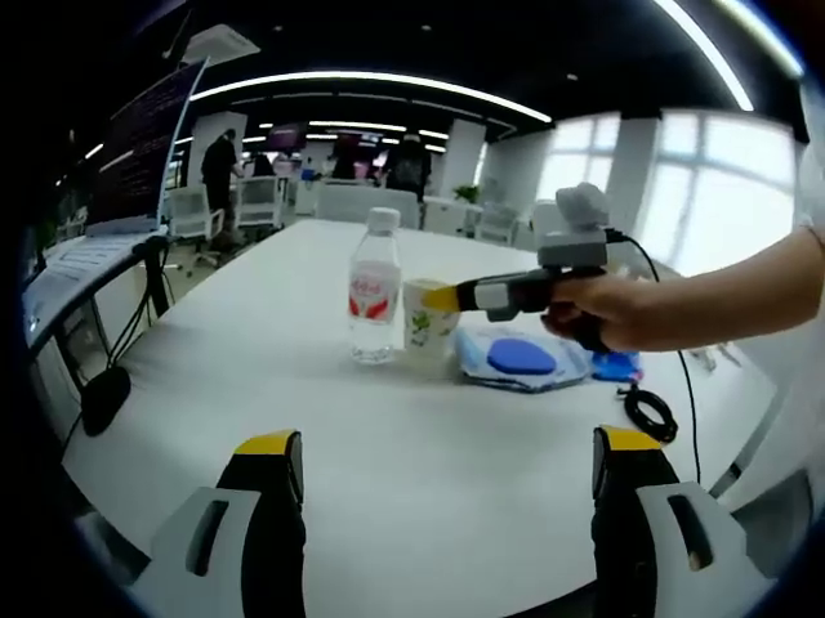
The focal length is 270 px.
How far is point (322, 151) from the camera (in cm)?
442.4
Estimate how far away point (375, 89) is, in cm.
349.3
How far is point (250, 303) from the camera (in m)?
0.375
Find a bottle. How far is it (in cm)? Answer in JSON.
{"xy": [374, 267], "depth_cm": 26.2}
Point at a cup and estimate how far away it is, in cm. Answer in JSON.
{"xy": [428, 327], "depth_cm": 30.6}
